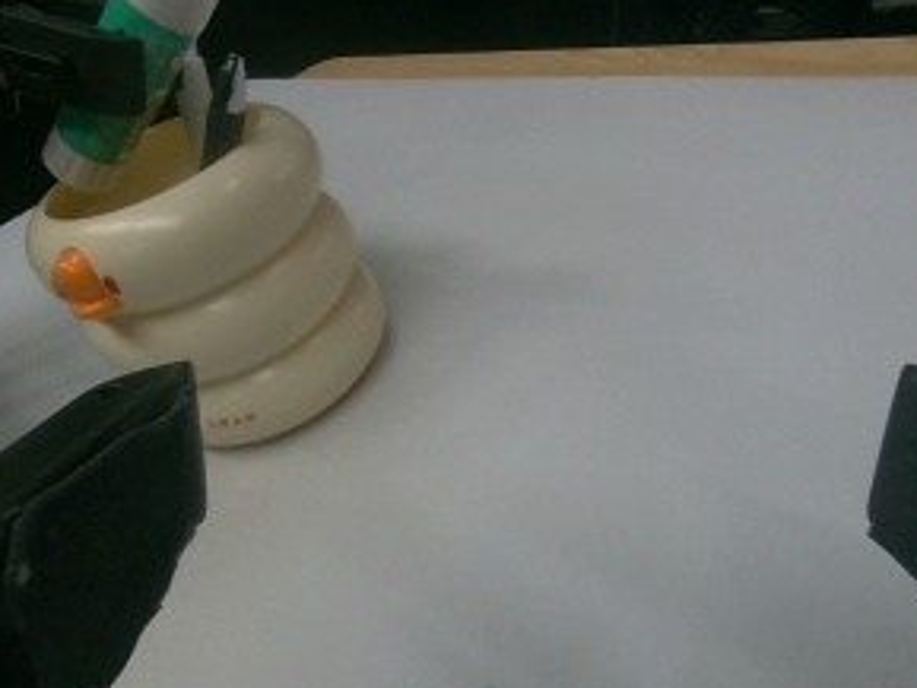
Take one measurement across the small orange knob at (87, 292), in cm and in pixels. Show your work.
Actual span ≈ 2.1 cm
Edges: (56, 261), (110, 315)
Span in pixels = √((110 − 56)² + (315 − 261)²) = 76 px
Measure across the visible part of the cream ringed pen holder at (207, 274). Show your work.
Actual span ≈ 9.4 cm
Edges: (102, 351), (341, 208)
Span in pixels = √((341 − 102)² + (351 − 208)²) = 279 px
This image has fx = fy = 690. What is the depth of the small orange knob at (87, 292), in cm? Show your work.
Distance from the camera = focal length × actual span ÷ span in pixels = 690 × 2.1 ÷ 76 = 19.1 cm
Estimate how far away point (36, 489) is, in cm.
6.0
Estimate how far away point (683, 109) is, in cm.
37.1
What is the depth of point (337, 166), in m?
0.447
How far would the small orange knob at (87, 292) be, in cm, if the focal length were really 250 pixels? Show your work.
Distance from the camera = focal length × actual span ÷ span in pixels = 250 × 2.1 ÷ 76 = 6.9 cm
